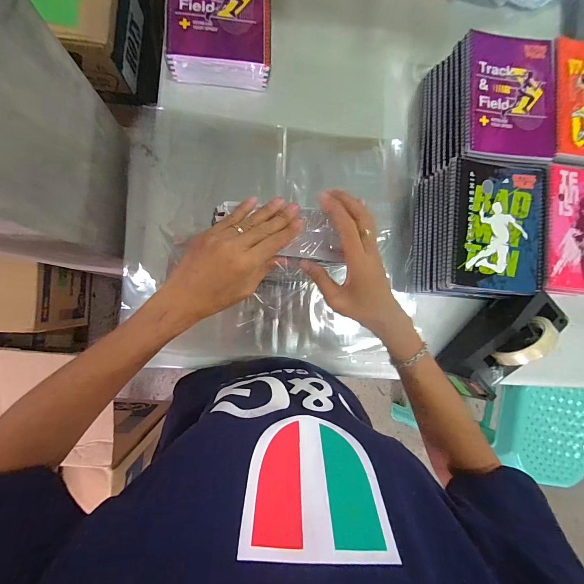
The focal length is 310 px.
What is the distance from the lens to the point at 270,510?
8.11 inches

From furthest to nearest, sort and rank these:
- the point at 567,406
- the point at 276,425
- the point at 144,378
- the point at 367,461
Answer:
the point at 144,378, the point at 567,406, the point at 276,425, the point at 367,461

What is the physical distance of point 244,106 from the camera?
0.524 m

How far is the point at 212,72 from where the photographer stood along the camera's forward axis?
478mm

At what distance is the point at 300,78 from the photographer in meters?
0.526

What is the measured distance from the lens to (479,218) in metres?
0.469

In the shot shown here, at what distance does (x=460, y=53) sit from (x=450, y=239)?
29.7 cm

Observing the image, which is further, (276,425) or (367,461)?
(276,425)

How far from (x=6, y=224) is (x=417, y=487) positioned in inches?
20.75

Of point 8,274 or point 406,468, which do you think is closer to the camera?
point 406,468

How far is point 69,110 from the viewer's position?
0.454 metres

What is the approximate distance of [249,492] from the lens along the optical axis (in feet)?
0.703

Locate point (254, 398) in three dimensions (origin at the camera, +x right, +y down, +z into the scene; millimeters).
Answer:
(-38, 108, 314)

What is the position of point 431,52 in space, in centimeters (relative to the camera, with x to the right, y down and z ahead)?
(25.7, -43.9, 56.9)

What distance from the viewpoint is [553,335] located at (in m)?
0.458

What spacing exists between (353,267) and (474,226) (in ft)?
0.879

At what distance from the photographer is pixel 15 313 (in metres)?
0.889

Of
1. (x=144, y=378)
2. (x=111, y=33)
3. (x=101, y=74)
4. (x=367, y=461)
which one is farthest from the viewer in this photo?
(x=144, y=378)

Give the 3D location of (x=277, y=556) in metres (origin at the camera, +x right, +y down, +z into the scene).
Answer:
(-0.009, 0.155, 0.182)

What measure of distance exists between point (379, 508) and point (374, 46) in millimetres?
675

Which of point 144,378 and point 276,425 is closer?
point 276,425

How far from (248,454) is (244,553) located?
0.066 m

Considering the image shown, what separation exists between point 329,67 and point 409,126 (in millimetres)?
173
